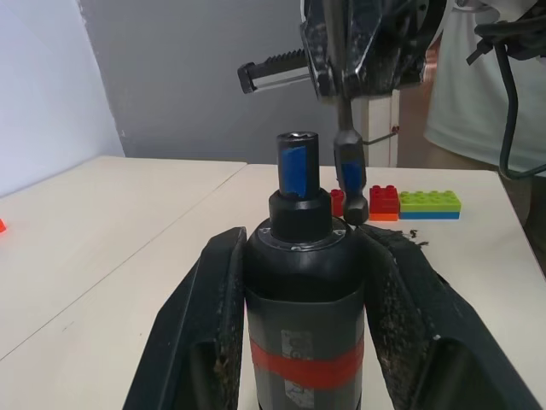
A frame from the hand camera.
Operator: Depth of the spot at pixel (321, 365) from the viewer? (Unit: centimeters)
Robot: 8.7 cm
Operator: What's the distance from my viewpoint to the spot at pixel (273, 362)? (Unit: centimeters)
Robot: 9.1 cm
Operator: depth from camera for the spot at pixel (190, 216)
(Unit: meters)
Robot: 0.475 m
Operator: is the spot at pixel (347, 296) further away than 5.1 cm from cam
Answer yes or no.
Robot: Yes
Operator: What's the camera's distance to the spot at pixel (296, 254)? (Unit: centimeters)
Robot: 8.1 cm
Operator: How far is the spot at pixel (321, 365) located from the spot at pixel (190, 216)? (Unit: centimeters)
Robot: 40.8 cm
